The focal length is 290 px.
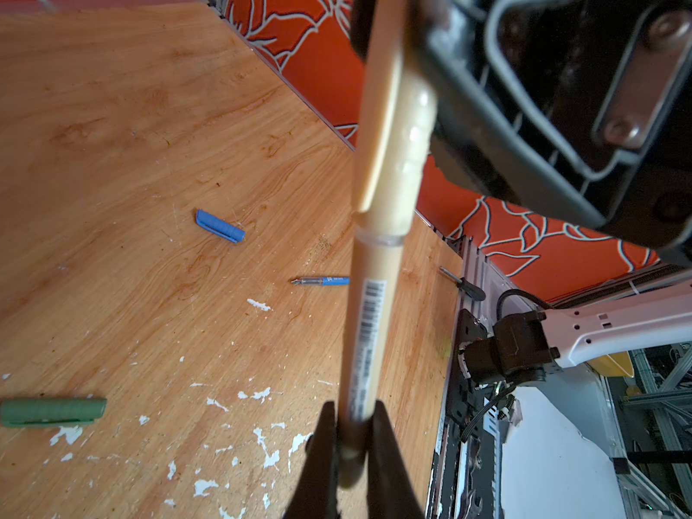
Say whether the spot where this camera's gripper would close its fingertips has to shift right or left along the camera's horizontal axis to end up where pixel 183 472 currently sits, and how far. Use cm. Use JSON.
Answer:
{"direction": "left", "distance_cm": 13.7}

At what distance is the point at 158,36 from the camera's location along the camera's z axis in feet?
1.44

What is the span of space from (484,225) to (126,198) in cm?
66.9

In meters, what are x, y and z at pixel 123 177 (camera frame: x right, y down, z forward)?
(-0.245, -0.084, 0.324)

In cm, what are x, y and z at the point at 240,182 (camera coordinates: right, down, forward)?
(-14.6, -10.2, 40.7)

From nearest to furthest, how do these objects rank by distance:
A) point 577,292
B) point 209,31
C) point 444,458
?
1. point 444,458
2. point 209,31
3. point 577,292

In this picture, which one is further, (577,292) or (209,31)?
(577,292)

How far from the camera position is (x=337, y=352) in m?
0.38

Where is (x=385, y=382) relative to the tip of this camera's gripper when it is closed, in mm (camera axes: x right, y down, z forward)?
(52, 107, 303)

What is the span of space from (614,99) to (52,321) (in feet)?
1.20

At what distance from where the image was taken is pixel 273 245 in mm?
394

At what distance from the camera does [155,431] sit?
0.830 ft

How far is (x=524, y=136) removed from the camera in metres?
0.06

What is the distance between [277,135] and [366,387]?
485mm

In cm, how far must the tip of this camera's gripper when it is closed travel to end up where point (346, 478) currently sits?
1.5

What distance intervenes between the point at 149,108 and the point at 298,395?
38.5cm

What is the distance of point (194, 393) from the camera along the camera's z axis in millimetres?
278

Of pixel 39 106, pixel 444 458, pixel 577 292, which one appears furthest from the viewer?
pixel 577 292

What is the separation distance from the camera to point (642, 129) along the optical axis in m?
0.07

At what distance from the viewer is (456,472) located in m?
0.41

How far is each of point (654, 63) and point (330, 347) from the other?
0.35m

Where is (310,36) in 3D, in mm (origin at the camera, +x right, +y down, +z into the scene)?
(-72, -422, 577)

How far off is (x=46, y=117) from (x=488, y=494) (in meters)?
0.69

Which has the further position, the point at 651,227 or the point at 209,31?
the point at 209,31

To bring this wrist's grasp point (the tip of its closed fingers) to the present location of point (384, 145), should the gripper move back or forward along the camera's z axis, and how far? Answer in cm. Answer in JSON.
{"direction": "back", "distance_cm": 3.9}

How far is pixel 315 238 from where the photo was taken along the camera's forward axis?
17.28 inches

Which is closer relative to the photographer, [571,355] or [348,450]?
[348,450]
